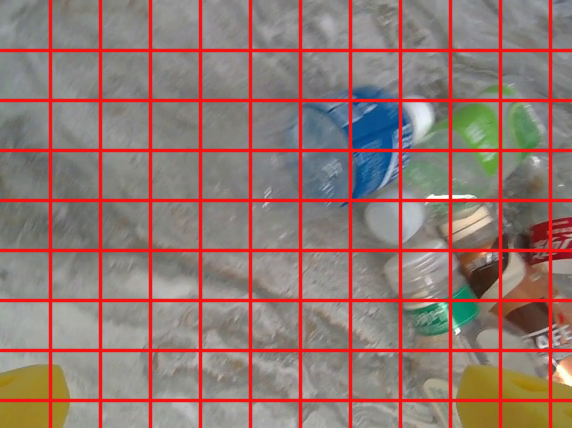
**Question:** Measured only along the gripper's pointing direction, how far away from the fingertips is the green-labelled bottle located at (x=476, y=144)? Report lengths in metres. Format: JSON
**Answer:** {"value_m": 0.178}

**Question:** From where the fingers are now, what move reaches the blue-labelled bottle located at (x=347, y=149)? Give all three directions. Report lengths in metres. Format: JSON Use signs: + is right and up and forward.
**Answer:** {"right_m": 0.044, "up_m": 0.027, "forward_m": 0.135}

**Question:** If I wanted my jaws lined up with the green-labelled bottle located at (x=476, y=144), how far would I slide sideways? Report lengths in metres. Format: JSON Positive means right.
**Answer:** {"right_m": 0.134}

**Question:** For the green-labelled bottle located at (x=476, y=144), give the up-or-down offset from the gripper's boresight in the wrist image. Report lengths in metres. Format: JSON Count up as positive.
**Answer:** {"up_m": 0.021}

